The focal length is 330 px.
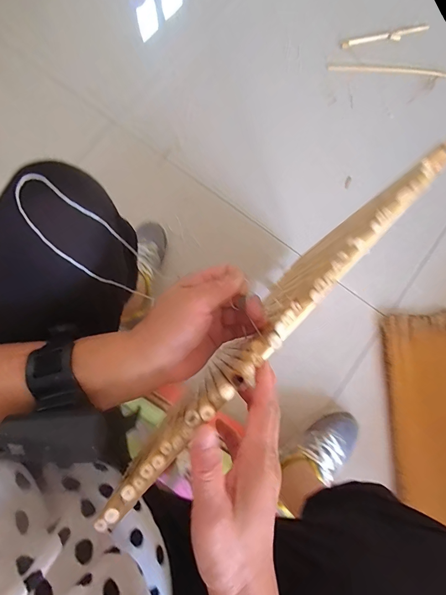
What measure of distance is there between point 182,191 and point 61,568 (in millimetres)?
720

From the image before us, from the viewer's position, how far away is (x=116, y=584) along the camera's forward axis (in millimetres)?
260

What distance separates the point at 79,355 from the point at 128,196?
0.603m

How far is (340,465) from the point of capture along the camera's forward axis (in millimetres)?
655

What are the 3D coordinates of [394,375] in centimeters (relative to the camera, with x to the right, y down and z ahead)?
(37.9, 17.3, 73.9)

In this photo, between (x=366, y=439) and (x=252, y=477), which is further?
(x=366, y=439)

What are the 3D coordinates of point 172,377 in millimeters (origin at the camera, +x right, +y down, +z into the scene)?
(-43, 69, 286)

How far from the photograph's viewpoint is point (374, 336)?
753 millimetres

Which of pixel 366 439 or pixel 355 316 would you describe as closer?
pixel 366 439

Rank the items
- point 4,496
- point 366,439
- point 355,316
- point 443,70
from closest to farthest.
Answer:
point 4,496 → point 366,439 → point 355,316 → point 443,70

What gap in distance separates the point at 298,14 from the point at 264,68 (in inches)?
6.92

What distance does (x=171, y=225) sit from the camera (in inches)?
31.54

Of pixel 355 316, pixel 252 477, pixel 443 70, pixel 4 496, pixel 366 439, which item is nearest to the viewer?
pixel 252 477

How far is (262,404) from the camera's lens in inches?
10.35

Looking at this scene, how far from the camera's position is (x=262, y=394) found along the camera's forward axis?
0.882 feet

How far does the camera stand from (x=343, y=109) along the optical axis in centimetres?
86.3

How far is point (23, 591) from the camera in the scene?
0.653ft

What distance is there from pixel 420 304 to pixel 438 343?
9.1 centimetres

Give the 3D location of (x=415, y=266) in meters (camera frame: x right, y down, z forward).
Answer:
(0.456, -0.073, 0.790)

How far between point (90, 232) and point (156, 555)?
325 millimetres

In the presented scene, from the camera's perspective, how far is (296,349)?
808 mm

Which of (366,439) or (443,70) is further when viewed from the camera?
(443,70)

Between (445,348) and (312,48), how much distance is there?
0.817m
